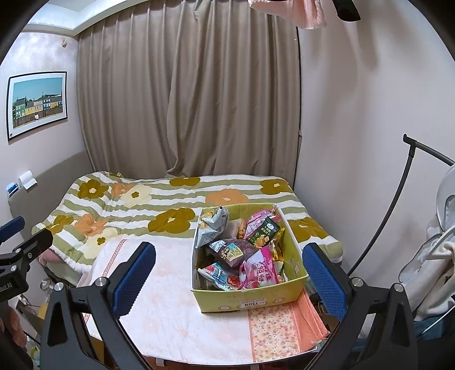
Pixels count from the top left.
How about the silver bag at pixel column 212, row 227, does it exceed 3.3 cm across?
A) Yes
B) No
A

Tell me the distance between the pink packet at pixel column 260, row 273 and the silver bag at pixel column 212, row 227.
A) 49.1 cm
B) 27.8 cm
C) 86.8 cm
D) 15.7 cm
D

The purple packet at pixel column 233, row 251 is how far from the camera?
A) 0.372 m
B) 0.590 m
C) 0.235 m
A

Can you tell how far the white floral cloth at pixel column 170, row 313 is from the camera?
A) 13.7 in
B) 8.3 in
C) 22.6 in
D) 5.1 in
A

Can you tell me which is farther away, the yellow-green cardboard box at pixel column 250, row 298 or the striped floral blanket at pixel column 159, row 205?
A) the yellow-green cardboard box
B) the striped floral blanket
B

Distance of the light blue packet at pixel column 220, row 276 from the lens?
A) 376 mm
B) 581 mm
A

